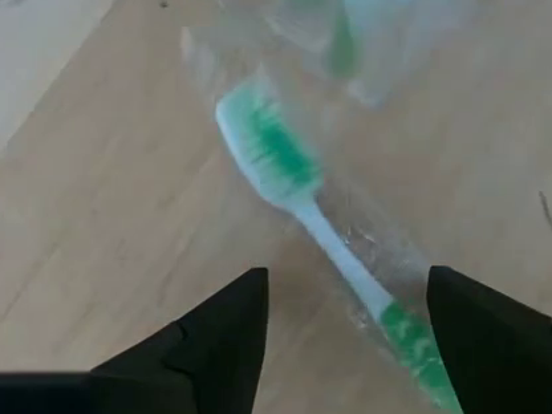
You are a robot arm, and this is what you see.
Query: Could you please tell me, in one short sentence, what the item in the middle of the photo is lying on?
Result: The toothbrush is lying on a light brown surface.
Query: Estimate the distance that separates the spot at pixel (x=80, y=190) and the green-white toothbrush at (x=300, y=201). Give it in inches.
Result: 2.4 inches.
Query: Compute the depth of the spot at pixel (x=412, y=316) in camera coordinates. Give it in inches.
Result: 4.5 inches.
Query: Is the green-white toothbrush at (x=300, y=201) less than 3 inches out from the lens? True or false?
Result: False.
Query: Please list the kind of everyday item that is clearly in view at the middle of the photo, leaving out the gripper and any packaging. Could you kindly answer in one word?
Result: Toothbrush
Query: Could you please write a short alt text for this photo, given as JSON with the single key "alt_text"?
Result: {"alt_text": "A green and white toothbrush in a clear wrapper on a light brown surface, between two black gripper fingers"}
